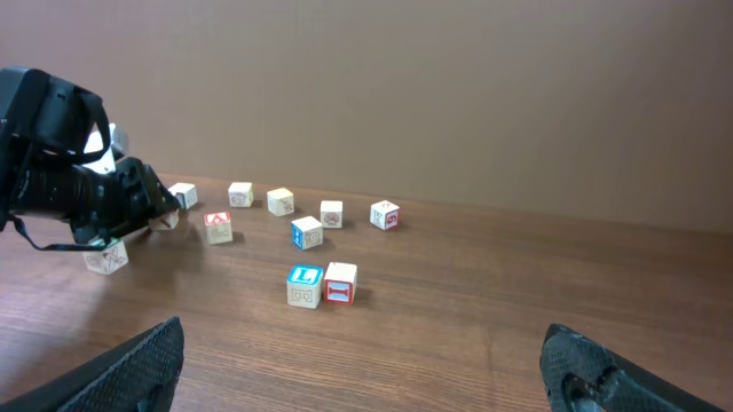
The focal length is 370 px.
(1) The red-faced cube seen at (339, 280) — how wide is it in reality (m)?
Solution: Approximately 0.031 meters.
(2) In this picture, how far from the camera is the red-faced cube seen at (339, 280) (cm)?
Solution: Approximately 37.6 centimeters.
